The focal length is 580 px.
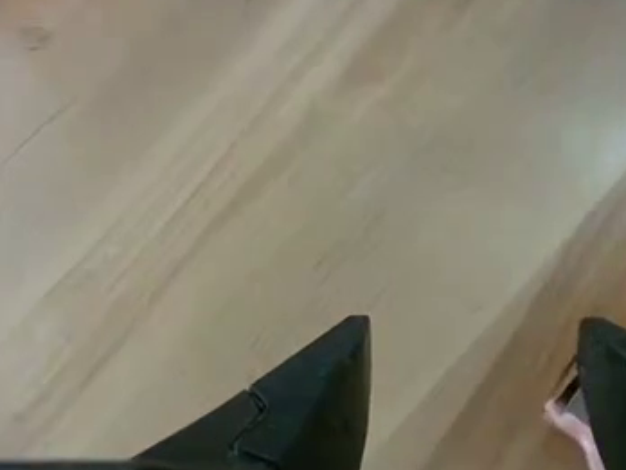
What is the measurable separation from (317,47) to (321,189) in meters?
0.04

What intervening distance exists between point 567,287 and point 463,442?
46mm

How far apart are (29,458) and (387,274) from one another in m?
0.10

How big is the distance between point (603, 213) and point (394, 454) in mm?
79

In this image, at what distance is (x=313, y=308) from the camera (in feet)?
0.48

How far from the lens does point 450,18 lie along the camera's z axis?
0.14 m

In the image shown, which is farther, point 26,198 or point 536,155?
point 26,198

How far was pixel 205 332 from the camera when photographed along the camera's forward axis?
15.1 cm

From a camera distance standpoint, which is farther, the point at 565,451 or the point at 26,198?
the point at 26,198

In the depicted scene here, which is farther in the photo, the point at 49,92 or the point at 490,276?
the point at 49,92

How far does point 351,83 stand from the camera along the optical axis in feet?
0.49

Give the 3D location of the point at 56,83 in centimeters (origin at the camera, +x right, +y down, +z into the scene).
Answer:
(-6.4, -3.8, 16.3)

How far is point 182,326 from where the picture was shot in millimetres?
152

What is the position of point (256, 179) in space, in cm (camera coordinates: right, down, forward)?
(-1.3, -1.4, 15.2)

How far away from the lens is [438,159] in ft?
0.47

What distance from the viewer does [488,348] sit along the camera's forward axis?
13.7 cm

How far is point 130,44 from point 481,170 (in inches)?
3.74

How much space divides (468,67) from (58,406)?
13.3 cm

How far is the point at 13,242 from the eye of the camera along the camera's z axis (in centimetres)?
16.2

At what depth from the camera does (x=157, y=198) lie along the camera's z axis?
6.14 inches

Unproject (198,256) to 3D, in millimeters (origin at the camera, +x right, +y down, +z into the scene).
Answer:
(-28, 6, 153)
